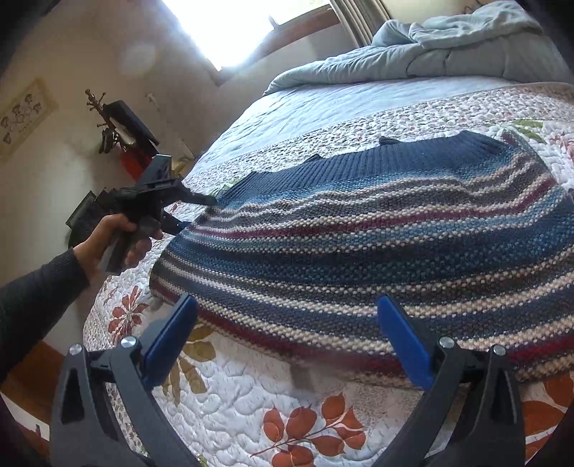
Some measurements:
In this image, the spot at pixel (253,195) is behind the spot at pixel (387,389) by roughly 0.218 meters.
Of the spot at pixel (274,103) and the spot at pixel (342,266), nearest the camera position is the spot at pixel (342,266).
The spot at pixel (268,410) appears at a camera distance of 0.132 meters.
The distance from the camera to the spot at pixel (192,124) is 2.212 meters.
